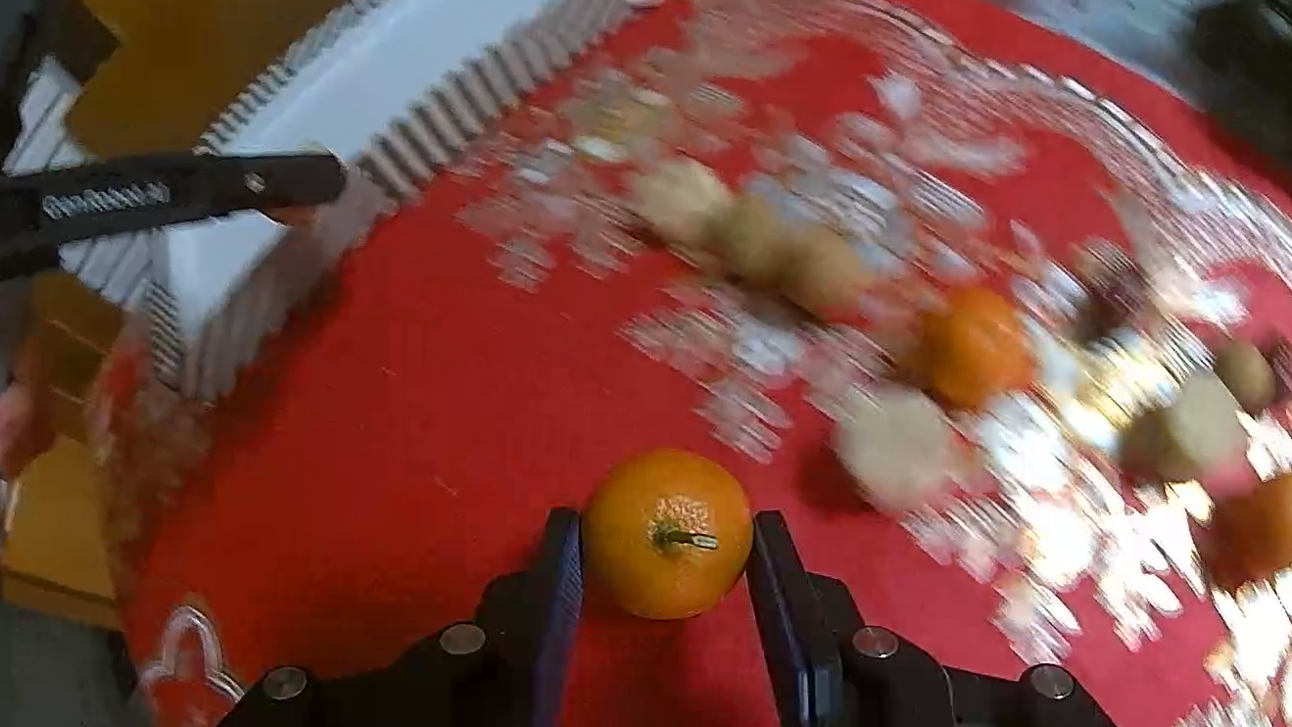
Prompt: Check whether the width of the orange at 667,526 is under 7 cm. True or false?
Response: true

